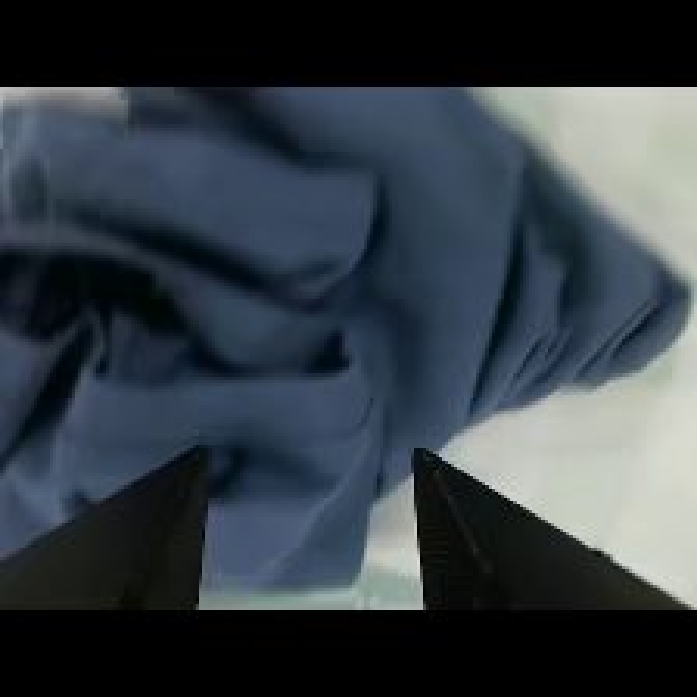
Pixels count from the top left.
[request] What distance separates the surface at (608, 119) from the camera? Report lengths in inches. A rough figure will do.
[reply] Approximately 13 inches
[request] Quick one: depth of the surface at (630, 446)? Report lengths in inches. A rough figure will do.
[reply] Approximately 13 inches
[request] How much distance separates the camera from the surface at (620, 465)? Report lengths in inches. A rough figure will do.
[reply] Approximately 13 inches
[request] What depth does the camera see the surface at (658, 362) at? Report lengths in inches. A rough figure will do.
[reply] Approximately 13 inches
[request] Compute the depth of the surface at (533, 188) in camera coordinates. Report lengths in inches. A rough figure will do.
[reply] Approximately 12 inches
